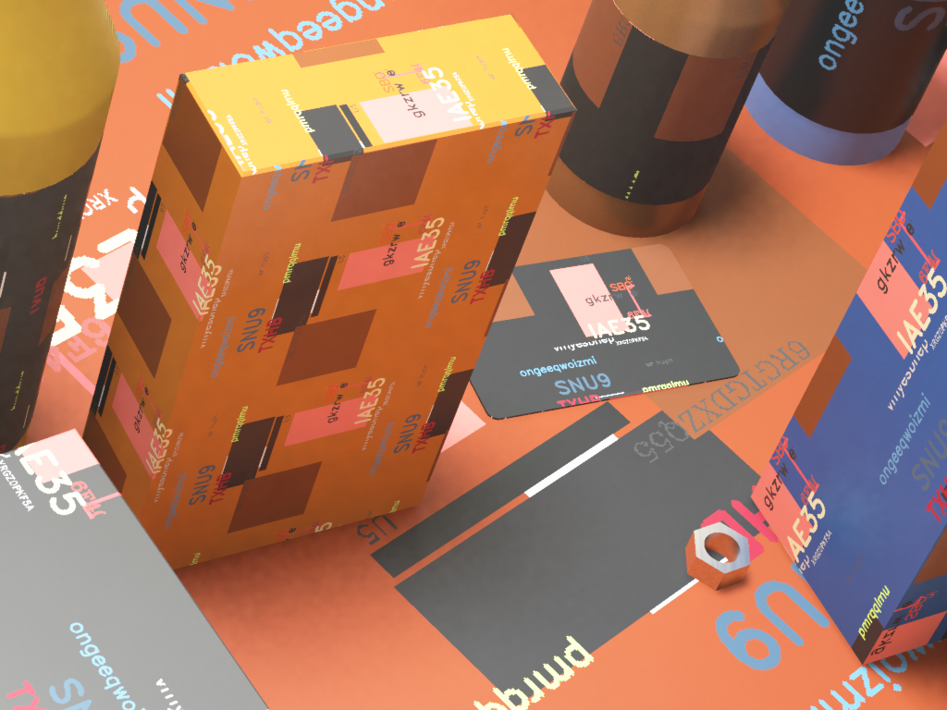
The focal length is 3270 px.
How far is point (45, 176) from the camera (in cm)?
78.2
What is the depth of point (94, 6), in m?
0.772
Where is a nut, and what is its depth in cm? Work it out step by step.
Position in the image: (723, 545)
Endpoints: (689, 539), (745, 573)
Size in pixels = √((745 − 689)² + (573 − 539)²) = 66 px
Physical size ≈ 1.8 cm
Depth = focal length × physical size ÷ size in pixels = 3270 × 1.8 ÷ 66 = 89.2 cm
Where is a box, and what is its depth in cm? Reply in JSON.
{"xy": [319, 281], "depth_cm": 80.5}
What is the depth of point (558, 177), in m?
1.005
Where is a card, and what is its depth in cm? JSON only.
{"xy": [596, 334], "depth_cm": 97.6}
